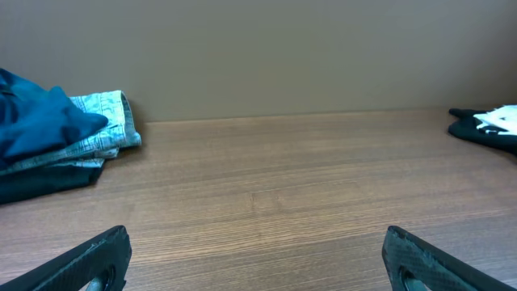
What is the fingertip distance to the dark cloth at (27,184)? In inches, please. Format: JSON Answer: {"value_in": 16.2}
